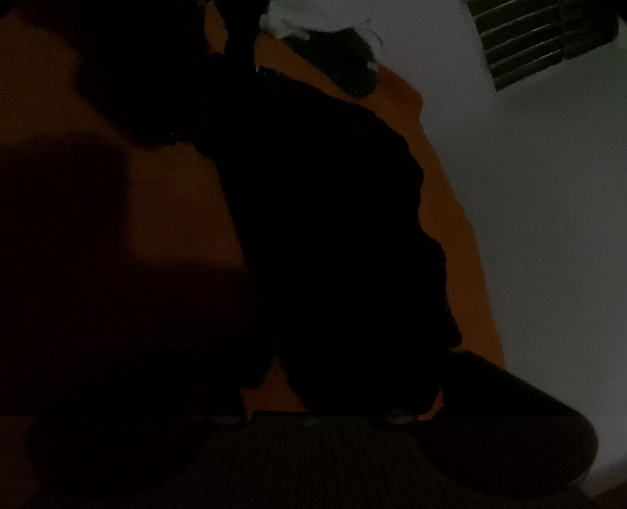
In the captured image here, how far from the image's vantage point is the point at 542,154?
2.441 ft

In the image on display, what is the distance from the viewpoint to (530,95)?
2.510ft

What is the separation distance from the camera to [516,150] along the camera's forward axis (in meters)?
0.813

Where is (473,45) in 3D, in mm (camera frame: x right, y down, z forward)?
(601, -824, 693)

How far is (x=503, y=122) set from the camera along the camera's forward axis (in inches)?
33.52

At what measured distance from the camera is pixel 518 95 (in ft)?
2.635

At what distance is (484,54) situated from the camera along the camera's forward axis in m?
0.723

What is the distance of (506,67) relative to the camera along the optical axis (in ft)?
2.530

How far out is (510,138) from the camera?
83.0 centimetres

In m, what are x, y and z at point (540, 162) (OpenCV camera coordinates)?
(0.832, -0.389, 0.749)

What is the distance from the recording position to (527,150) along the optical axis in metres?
0.784

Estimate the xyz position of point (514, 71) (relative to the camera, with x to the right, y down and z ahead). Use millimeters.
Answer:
(873, -847, 778)
